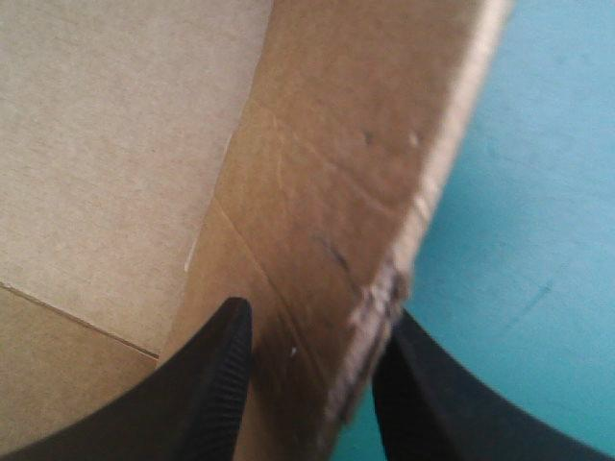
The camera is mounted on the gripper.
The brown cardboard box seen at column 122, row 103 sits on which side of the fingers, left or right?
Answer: Left.
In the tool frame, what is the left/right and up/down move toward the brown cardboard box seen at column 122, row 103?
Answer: Left 7.5 cm, up 4.5 cm.
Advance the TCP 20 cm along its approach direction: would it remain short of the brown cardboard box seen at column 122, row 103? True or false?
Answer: False.
